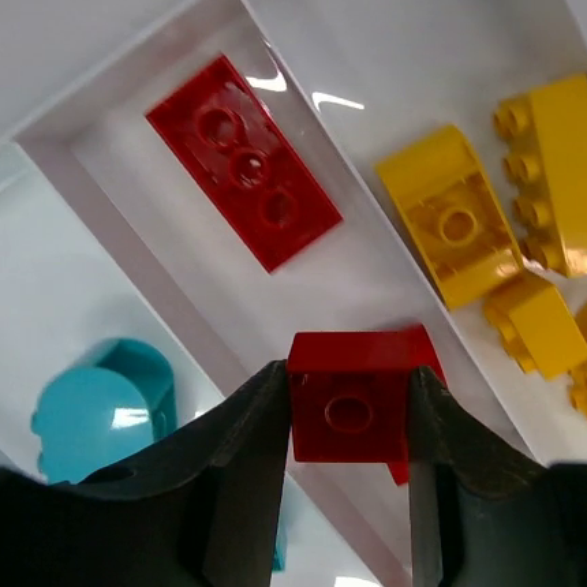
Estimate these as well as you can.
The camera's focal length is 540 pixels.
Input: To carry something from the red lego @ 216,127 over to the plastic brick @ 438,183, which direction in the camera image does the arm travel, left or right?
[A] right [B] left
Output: A
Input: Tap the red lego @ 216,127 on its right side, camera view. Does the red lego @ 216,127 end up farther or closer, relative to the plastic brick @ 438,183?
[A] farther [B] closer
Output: A
